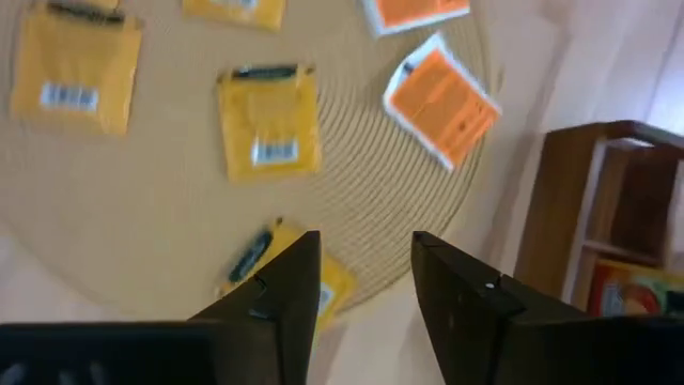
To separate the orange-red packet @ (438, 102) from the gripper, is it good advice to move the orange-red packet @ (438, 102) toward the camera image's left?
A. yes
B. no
B
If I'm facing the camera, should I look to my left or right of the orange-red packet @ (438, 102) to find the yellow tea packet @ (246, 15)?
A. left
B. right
B
